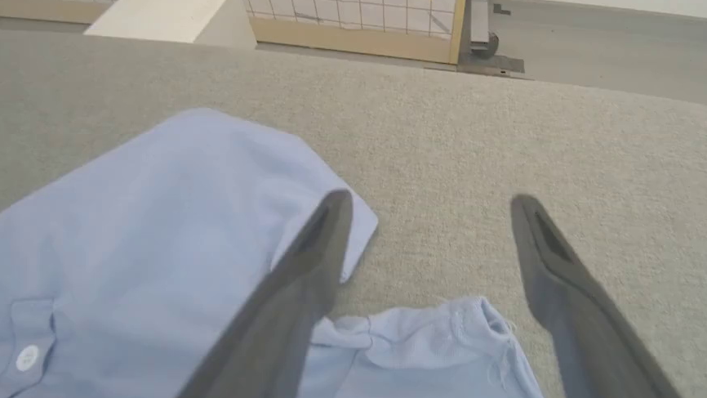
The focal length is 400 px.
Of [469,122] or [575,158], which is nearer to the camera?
[575,158]

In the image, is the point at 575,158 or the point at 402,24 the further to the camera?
the point at 402,24

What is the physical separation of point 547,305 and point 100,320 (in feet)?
0.704

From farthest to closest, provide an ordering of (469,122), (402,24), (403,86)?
(402,24) > (403,86) > (469,122)

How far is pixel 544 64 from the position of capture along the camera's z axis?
2.829 feet

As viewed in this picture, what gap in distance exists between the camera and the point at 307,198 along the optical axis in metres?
0.243

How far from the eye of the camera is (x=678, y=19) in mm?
828

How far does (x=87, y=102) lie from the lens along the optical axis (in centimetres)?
34.9

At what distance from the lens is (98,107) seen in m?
0.344

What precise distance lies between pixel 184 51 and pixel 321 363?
315 mm

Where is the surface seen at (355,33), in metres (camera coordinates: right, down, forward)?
(0.005, -0.369, 0.881)

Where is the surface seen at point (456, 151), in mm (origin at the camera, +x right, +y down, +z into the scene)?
(77, -35, 292)

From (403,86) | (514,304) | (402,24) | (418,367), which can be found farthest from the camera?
(402,24)

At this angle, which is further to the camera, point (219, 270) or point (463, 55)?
point (463, 55)

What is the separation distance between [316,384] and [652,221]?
236 mm

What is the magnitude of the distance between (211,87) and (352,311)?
231 millimetres

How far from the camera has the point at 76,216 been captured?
23.4 cm

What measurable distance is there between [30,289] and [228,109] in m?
0.166

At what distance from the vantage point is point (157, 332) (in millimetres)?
209

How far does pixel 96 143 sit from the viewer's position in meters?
0.319

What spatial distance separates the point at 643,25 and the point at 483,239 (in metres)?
0.999

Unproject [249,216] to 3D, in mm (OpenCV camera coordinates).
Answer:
(-57, 9, 240)

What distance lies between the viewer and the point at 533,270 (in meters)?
0.084
